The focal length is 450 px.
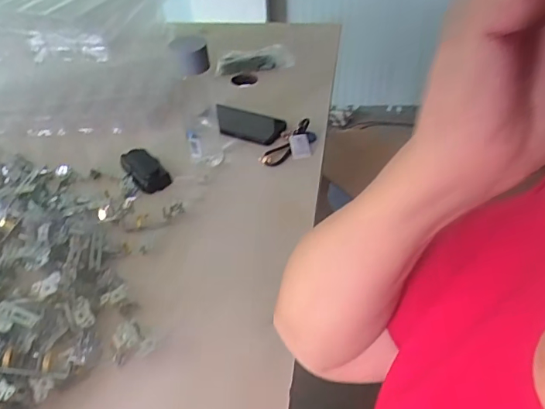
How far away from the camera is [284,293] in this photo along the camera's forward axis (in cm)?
36.2

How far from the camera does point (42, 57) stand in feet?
2.53

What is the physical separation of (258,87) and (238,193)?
417 mm

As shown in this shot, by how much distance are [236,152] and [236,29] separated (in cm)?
66.1

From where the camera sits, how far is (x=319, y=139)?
81.2 centimetres

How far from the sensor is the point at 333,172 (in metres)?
1.23

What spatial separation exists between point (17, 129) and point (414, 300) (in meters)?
0.85

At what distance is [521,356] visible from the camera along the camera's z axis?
23.9cm

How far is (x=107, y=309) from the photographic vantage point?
0.54 meters

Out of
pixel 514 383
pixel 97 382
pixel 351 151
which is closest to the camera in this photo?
pixel 514 383

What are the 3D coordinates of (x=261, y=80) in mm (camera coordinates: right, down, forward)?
(-26, -287, 1047)

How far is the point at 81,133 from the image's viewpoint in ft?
2.84

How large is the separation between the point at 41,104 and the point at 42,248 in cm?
40.2

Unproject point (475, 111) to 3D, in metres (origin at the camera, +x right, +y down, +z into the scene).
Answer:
(0.081, -0.037, 0.180)

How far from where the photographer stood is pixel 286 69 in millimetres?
1062

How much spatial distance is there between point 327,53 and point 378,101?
1.43 metres

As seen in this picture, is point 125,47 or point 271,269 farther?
point 125,47

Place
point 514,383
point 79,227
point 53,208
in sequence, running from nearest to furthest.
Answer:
1. point 514,383
2. point 79,227
3. point 53,208

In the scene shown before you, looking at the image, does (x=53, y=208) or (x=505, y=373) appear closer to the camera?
(x=505, y=373)

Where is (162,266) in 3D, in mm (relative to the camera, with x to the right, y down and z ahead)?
(-145, 82, 601)

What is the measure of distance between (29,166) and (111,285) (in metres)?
0.33

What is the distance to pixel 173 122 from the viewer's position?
831mm

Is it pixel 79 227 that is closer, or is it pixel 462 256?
pixel 462 256
